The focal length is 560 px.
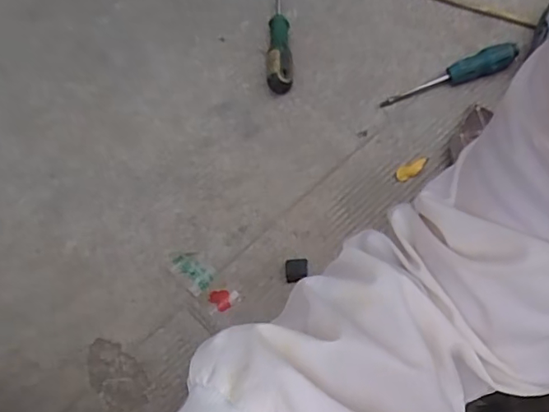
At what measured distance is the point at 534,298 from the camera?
224mm

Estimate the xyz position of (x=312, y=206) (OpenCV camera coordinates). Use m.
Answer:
(0.052, 0.004, 0.727)

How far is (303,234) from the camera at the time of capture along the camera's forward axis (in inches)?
27.89

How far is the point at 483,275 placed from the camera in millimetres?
224

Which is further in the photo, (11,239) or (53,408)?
(11,239)

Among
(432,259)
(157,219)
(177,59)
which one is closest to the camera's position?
(432,259)

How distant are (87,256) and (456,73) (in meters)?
0.54

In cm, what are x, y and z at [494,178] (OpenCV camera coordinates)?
(9.4, -1.2, 23.0)

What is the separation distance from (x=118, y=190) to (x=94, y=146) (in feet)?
0.23

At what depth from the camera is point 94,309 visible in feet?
2.36

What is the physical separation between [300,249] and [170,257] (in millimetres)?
161

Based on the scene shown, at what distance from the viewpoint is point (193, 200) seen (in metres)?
0.75

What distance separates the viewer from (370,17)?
2.743ft

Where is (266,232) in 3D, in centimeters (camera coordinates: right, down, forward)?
(-0.7, 3.6, 72.0)

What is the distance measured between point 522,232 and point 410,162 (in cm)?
51.7

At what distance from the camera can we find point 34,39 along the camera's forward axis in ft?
2.91

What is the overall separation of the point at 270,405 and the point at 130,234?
0.58 metres

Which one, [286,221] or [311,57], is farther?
[311,57]

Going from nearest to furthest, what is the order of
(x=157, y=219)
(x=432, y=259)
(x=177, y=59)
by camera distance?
(x=432, y=259) < (x=157, y=219) < (x=177, y=59)

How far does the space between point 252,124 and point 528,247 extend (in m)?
0.60

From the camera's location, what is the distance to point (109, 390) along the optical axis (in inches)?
26.60

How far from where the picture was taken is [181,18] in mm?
865

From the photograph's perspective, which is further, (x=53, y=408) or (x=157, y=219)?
(x=157, y=219)
